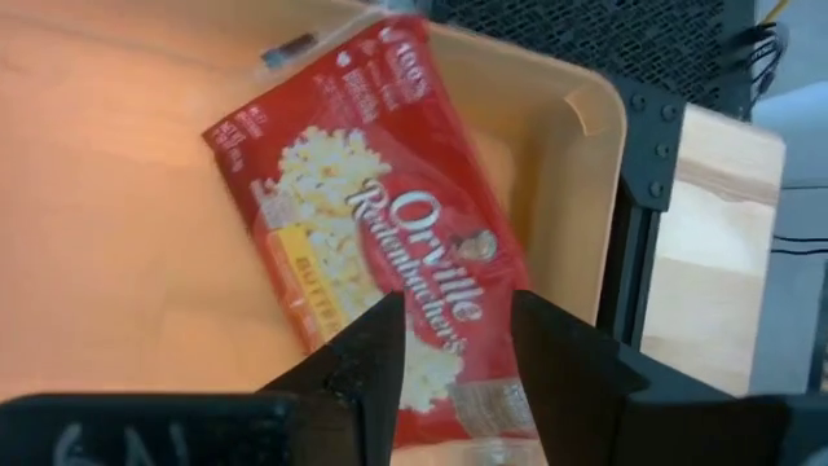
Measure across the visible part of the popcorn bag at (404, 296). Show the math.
Actual size ≈ 16.9 cm
Edge pixels: (298, 41), (464, 438)
Size in the image = sqrt((464 - 298)^2 + (438 - 41)^2) = 430 px
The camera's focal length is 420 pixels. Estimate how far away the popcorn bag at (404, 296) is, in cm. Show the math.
Distance from the camera = focal length * actual size / size in the image = 420 * 16.9 / 430 = 16.5 cm
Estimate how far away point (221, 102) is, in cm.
16.9
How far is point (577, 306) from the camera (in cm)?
16.8
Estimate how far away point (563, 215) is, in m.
0.18
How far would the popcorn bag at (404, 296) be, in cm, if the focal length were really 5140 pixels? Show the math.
Distance from the camera = focal length * actual size / size in the image = 5140 * 16.9 / 430 = 202.0 cm
